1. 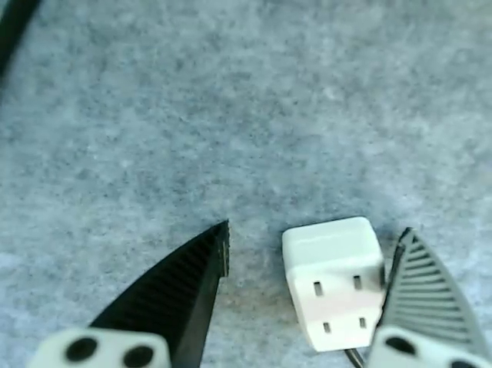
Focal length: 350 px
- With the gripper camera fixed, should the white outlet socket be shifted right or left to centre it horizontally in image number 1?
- left
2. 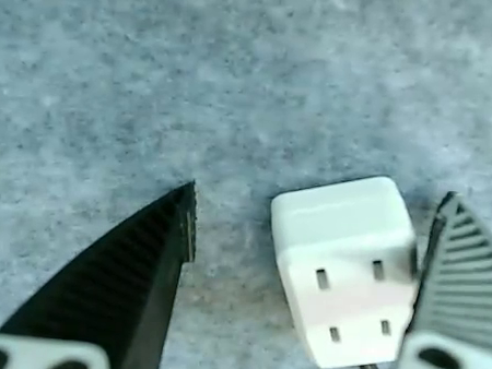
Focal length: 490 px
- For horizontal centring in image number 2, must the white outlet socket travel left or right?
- left
